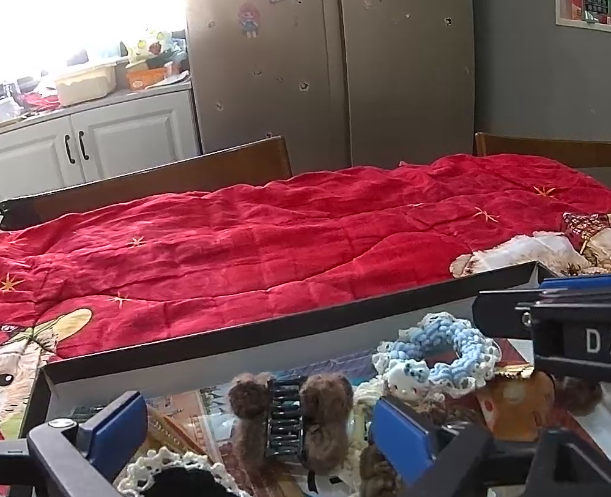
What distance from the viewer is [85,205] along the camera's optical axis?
25.34 inches

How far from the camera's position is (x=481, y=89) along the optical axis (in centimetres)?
146.7

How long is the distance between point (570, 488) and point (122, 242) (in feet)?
1.393

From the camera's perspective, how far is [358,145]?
1415mm

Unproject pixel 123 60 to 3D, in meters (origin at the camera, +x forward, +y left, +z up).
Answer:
(1.599, 0.699, 0.761)

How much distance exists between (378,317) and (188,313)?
0.458 ft

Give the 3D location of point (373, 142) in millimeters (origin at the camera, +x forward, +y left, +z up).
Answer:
(1419, -218, 337)

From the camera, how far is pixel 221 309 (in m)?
0.322

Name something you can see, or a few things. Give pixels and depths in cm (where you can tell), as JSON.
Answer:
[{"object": "lace-edged black scrunchie", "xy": [187, 488]}, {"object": "shallow black-rimmed box", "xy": [270, 332], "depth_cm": 24.8}]

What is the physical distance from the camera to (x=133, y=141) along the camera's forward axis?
1582 mm

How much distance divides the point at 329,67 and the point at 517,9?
64.5cm

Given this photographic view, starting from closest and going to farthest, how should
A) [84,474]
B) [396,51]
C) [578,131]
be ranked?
[84,474] < [578,131] < [396,51]

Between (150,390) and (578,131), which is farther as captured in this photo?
(578,131)

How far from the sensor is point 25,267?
1.272ft

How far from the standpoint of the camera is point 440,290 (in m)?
0.273

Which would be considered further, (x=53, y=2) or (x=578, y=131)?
(x=53, y=2)

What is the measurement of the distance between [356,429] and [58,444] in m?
0.138

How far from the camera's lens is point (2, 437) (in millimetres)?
210
